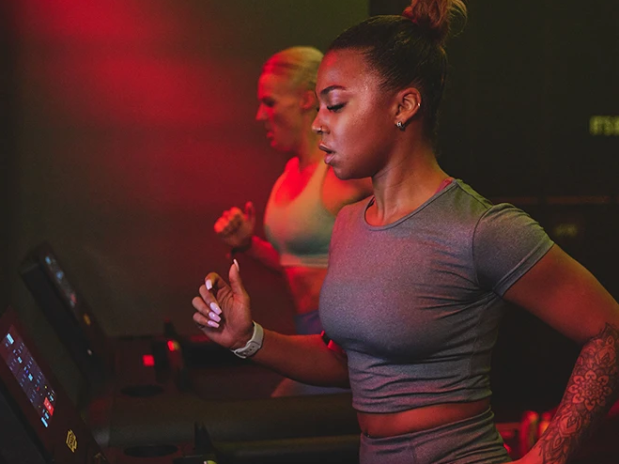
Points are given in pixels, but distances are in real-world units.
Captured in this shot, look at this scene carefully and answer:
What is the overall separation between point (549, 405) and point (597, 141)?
1.35m

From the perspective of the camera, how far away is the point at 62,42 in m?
3.64

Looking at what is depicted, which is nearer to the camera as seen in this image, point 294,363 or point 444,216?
point 444,216

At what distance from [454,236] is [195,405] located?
97cm

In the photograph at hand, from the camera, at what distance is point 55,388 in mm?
1432

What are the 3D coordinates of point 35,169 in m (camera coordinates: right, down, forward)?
(-1.04, -0.24, 3.64)

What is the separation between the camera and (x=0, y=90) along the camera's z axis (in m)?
3.60

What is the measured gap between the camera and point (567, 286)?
1.47 metres

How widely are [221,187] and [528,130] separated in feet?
5.44

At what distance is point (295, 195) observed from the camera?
3.02 m

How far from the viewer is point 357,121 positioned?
158 centimetres

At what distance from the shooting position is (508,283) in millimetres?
1475

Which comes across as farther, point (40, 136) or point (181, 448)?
point (40, 136)

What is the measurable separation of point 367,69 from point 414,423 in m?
0.59

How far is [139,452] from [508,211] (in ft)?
2.80

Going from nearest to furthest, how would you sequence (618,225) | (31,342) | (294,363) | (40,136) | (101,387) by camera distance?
(31,342) → (294,363) → (101,387) → (40,136) → (618,225)

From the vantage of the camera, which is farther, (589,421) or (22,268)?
(22,268)

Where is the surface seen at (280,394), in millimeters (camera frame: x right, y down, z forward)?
(-83, 463, 2674)

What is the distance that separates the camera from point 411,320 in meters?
1.50

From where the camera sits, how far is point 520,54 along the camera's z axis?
454 centimetres

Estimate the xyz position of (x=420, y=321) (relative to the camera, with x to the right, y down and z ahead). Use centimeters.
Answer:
(18, 14, 150)

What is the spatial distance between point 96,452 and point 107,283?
7.46 ft

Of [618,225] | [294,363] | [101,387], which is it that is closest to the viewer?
[294,363]
